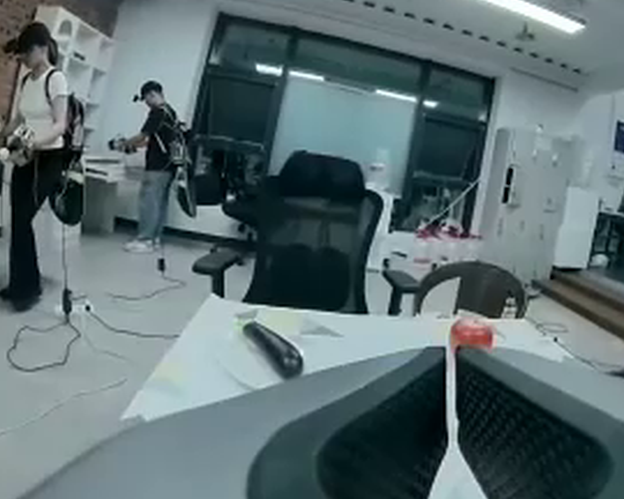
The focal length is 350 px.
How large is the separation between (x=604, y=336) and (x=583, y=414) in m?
3.184

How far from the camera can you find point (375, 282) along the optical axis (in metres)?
3.337

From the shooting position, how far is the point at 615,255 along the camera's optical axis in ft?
11.951

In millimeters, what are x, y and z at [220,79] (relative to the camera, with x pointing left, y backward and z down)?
(1173, -3998, -1927)

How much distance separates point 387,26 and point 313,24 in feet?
2.899

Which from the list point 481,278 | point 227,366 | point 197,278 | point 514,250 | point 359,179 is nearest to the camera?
point 227,366

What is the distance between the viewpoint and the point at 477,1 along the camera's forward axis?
2521 millimetres

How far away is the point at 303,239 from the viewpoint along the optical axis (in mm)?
1417

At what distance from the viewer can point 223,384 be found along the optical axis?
48.9 centimetres

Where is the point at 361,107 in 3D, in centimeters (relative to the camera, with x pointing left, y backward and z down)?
(-52.4, -395.6, -168.7)

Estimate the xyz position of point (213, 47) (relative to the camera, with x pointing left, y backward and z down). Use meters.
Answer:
(1.307, -3.914, -2.307)

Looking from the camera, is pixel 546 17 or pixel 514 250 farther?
pixel 514 250

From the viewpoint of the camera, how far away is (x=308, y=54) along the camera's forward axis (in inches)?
152.55

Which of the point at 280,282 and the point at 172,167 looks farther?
the point at 172,167

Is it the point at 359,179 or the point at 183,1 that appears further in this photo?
the point at 183,1

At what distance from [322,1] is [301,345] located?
13.029 ft

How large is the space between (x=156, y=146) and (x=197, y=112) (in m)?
1.110

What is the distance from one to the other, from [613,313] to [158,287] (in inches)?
148.02

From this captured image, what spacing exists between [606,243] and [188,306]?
4884 millimetres

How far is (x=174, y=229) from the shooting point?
411.8 centimetres

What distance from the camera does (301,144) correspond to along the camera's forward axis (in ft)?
13.375

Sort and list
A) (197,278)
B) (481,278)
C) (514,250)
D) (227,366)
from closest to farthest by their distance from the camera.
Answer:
(227,366)
(481,278)
(197,278)
(514,250)

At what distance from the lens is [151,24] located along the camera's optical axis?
3.564 meters
